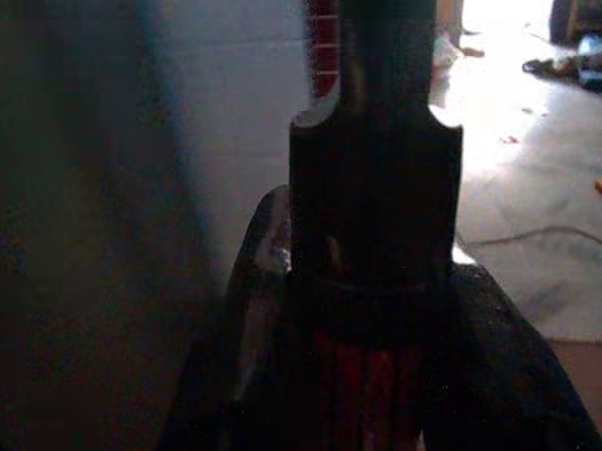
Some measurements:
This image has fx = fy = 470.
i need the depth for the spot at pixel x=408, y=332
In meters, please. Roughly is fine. 0.06
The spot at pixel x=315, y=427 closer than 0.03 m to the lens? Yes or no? no
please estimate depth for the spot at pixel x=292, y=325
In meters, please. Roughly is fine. 0.07
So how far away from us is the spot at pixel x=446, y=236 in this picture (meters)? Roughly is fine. 0.06
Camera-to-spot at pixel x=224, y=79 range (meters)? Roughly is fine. 0.94
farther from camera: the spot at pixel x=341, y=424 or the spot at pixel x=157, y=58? spot at pixel x=157, y=58
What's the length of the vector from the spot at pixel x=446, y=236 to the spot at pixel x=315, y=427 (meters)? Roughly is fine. 0.04
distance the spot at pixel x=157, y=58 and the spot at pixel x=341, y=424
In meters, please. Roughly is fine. 0.99
